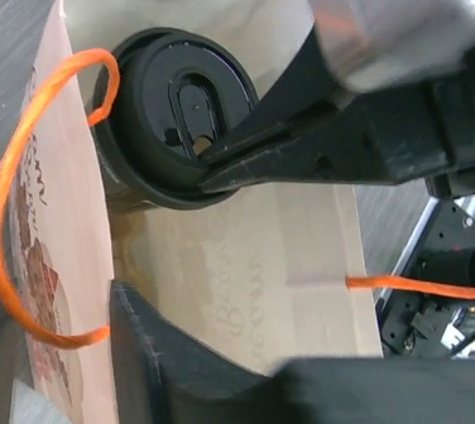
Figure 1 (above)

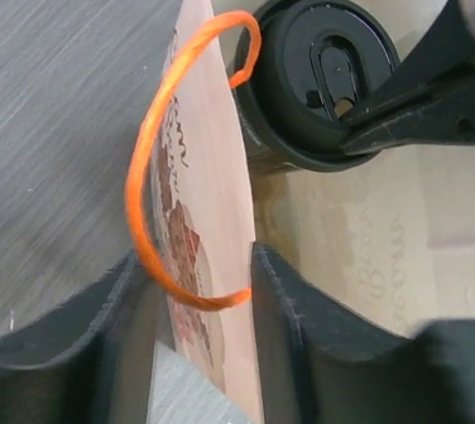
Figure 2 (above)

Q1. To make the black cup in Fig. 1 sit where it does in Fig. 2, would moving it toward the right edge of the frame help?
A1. Yes

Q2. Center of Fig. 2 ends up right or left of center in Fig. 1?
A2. Left

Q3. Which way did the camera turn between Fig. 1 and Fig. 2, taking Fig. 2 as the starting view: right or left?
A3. Right

